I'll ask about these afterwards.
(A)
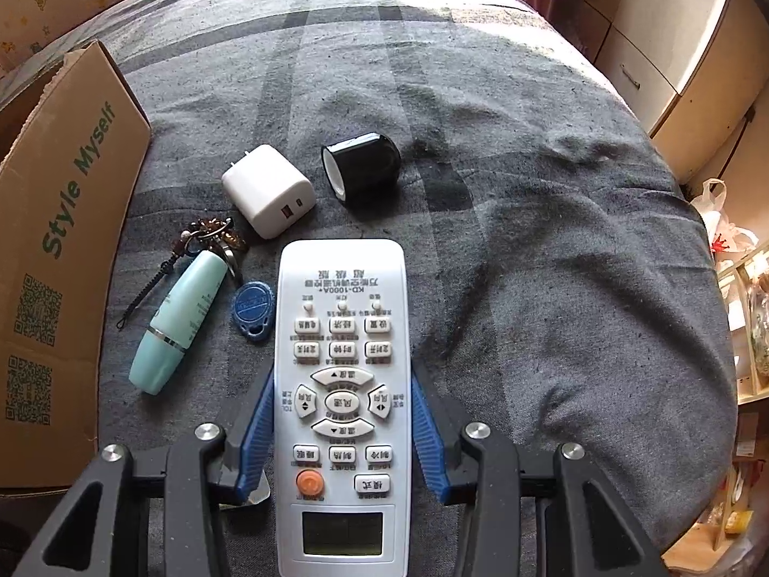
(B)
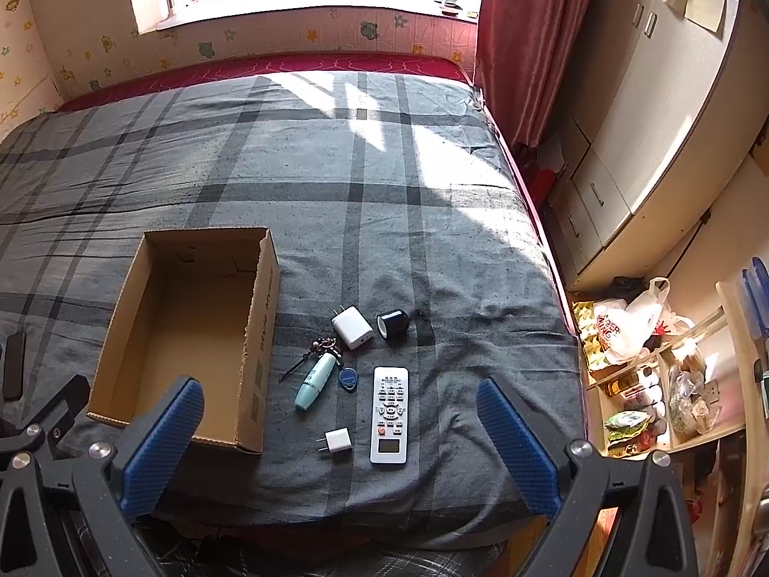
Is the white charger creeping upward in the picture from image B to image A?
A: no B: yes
B
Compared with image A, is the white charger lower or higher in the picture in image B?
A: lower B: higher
A
